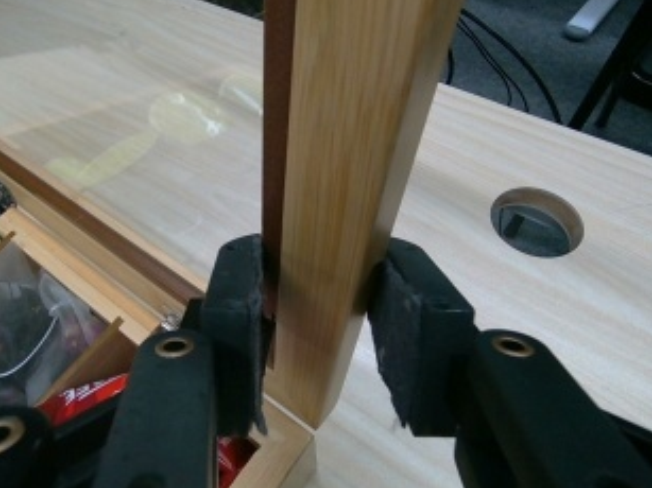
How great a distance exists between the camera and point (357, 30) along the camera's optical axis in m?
0.06

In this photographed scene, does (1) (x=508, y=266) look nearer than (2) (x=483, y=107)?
Yes

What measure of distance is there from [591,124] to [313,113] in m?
1.33

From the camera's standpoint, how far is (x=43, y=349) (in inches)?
6.71

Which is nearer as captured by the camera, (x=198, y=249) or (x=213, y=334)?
(x=213, y=334)

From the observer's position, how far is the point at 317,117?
6.8cm

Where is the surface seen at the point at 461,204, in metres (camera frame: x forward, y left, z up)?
(0.287, -0.080, 0.024)

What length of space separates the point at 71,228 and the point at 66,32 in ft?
1.06

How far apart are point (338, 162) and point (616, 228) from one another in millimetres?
263

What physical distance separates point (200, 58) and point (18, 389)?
11.47 inches

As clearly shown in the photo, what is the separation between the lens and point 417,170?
302 millimetres

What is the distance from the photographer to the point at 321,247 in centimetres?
8.4

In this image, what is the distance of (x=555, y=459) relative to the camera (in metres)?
0.05

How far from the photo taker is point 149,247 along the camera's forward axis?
0.16m

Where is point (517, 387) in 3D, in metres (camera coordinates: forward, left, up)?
(0.064, -0.025, -0.019)

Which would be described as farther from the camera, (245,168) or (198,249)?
(245,168)

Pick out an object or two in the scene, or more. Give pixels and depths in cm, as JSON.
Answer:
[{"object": "upright lid", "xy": [338, 147], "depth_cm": 6.9}]

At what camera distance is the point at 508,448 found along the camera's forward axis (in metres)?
0.06
